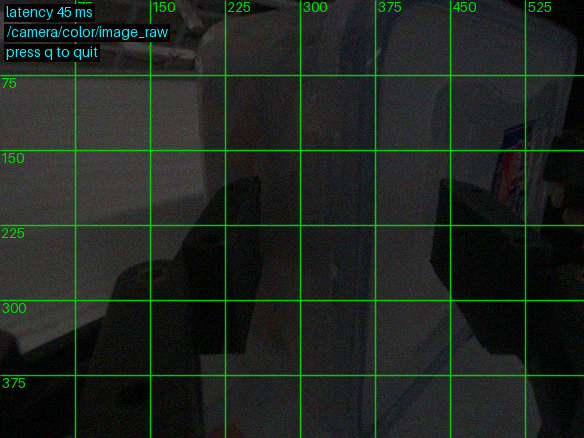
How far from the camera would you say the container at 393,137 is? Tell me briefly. Estimated at 10.6cm.
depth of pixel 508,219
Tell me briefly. Roughly 8.3cm.
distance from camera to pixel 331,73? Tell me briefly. Looks like 9.5cm.
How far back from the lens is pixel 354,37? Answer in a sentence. It's roughly 8.9cm from the lens.
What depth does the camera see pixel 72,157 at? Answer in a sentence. It's about 35.7cm away.
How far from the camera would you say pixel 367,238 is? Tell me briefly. About 10.1cm.
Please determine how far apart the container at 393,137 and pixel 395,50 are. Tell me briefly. Somewhere around 2.2cm.
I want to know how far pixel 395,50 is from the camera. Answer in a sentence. It's roughly 9.7cm from the lens.
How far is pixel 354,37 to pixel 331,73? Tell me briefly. Looks like 1.0cm.
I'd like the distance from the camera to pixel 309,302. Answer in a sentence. The camera is 12.2cm from pixel 309,302.
